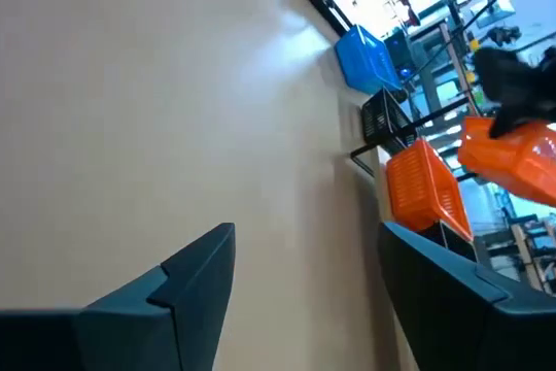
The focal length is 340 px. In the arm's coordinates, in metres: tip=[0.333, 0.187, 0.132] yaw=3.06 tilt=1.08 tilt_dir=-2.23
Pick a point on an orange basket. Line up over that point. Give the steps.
Orange basket: pixel (530, 161)
Where the gripper would land: (124, 295)
Error right in the image ≈ 0.298 m
Error up in the image ≈ 0.144 m
Image right, in the arm's axes = (cos(yaw), sin(yaw)) = (cos(3.06), sin(3.06)) = (-0.997, 0.082)
Image up, in the arm's axes = (-sin(yaw), cos(yaw)) = (-0.082, -0.997)
Move = error right · image right + error up · image up = 0.298 · (-0.997, 0.082) + 0.144 · (-0.082, -0.997) = (-0.309, -0.119) m
New position = tip + move = (0.333, 0.187) + (-0.309, -0.119) = (0.024, 0.068) m
Length of the move = √((-0.309)² + (-0.119)²) = 0.331 m
Lined up before moving (within 0.02 m)? 0.331 ≥ 0.02, so no
